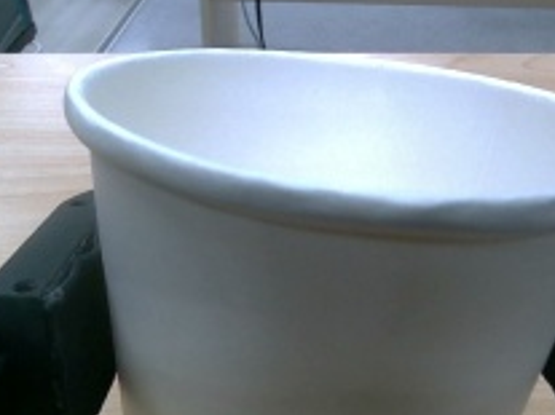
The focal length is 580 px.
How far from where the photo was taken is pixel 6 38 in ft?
5.862

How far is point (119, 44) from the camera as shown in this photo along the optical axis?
202.5cm

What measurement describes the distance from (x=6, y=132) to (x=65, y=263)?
0.689ft

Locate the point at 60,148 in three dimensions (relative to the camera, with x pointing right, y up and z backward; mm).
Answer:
(-92, 25, -245)

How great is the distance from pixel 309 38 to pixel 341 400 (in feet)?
6.851

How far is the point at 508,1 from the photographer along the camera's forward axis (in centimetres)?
134.6

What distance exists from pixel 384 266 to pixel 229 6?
4.642 ft

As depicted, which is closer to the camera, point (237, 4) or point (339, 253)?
point (339, 253)

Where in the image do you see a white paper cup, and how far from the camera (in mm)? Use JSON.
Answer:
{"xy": [349, 274], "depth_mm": 51}

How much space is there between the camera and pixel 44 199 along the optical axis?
0.217m

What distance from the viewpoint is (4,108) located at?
0.273 meters

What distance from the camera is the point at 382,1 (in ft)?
4.451

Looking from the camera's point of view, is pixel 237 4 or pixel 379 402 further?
pixel 237 4

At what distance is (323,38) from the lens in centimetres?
205.2

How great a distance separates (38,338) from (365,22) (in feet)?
7.407

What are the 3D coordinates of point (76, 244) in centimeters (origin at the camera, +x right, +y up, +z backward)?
(-2.6, -0.5, -7.7)

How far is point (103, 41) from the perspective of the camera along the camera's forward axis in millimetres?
2053
